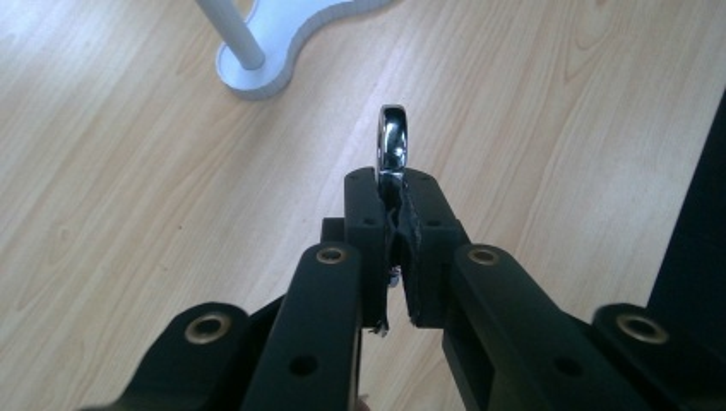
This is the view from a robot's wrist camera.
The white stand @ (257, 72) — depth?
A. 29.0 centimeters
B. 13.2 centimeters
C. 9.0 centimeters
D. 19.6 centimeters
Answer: A.
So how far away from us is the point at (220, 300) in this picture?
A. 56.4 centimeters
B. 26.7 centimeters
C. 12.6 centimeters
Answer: B.
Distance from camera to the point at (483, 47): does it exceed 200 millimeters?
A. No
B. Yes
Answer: B.
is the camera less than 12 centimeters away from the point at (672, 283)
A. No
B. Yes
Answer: A.
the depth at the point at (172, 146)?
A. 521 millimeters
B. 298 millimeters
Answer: B.
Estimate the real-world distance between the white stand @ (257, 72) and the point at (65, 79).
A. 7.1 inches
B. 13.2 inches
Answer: A.
